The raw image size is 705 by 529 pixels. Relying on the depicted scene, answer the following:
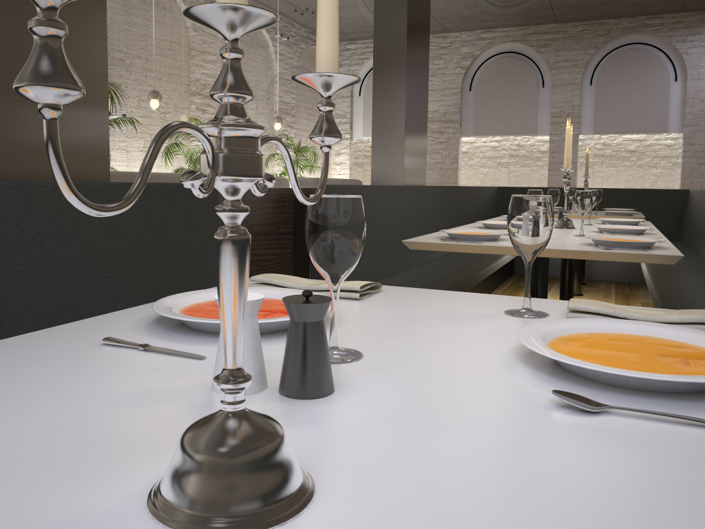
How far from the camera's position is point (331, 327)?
34.1 inches

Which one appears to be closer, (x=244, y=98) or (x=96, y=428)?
(x=244, y=98)

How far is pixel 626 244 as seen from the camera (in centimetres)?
247

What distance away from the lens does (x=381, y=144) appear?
5.50m

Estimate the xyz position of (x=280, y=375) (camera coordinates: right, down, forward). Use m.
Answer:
(-0.09, 0.17, 0.78)

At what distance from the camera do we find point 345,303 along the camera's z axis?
126 cm

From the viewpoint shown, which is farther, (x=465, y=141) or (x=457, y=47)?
(x=465, y=141)

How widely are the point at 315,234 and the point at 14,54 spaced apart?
158 cm

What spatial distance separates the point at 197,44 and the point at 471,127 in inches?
216

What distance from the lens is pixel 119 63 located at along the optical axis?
6998 millimetres

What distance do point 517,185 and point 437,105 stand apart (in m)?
2.50

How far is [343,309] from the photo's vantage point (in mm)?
1196

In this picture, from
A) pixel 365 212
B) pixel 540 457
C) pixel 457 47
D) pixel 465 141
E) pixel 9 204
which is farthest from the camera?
pixel 465 141

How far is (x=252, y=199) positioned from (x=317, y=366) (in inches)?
79.5

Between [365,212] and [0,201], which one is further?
[365,212]

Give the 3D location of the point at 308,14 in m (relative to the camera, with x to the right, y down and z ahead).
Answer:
(-0.75, -3.81, 10.37)

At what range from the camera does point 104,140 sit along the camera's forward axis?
2.25 meters

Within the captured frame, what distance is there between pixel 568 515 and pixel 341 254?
448mm

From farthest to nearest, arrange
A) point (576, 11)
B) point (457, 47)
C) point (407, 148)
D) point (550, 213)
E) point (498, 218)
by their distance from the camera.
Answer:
point (457, 47) → point (576, 11) → point (407, 148) → point (498, 218) → point (550, 213)

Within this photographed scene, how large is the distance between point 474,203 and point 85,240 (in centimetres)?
484

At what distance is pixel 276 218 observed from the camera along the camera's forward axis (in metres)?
2.85

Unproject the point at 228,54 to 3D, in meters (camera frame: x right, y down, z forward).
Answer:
(-0.09, -0.14, 0.45)

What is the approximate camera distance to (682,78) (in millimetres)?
10123
